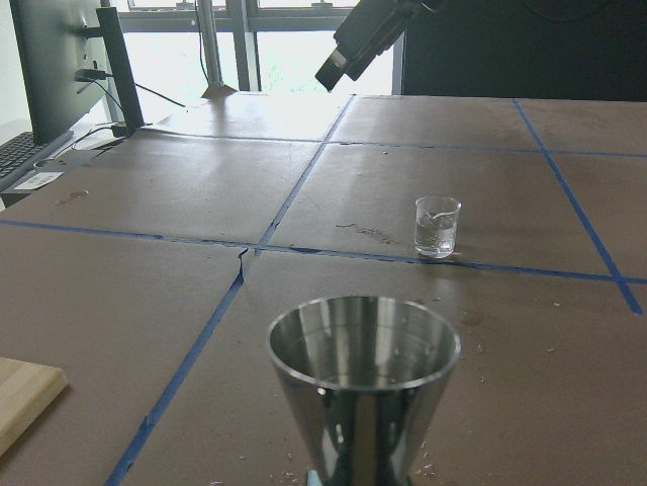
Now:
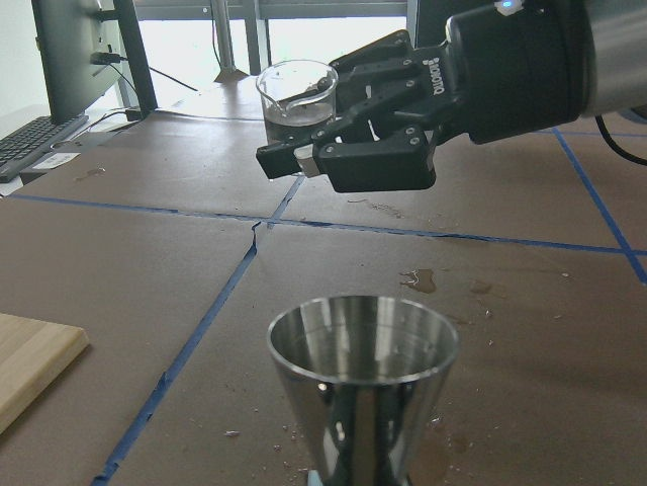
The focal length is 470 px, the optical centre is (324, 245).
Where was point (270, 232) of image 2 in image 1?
[257, 259]
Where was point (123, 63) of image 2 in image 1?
[109, 79]
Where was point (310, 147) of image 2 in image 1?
moved
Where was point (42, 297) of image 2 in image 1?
[20, 332]
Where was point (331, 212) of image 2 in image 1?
[319, 237]
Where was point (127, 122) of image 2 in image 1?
[113, 137]
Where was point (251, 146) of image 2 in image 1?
[238, 166]
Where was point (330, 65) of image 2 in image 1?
moved
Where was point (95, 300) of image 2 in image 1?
[75, 335]
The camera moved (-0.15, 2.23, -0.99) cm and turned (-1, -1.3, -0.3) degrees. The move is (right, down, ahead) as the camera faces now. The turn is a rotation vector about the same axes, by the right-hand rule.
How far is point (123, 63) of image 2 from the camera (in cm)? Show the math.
In image 1: (109, 79)
Lens distortion: small
Corrected for the turn = (109, 79) rotated by (1, 1.3, 0.3) degrees = (121, 70)
Shift in y = 70 - 63 = 7 px, too small to triangulate
Depth by eye ≈ 108.7 cm
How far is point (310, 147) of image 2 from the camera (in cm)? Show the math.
In image 1: it moved, so can't triangulate
Depth by eye ≈ 27.2 cm
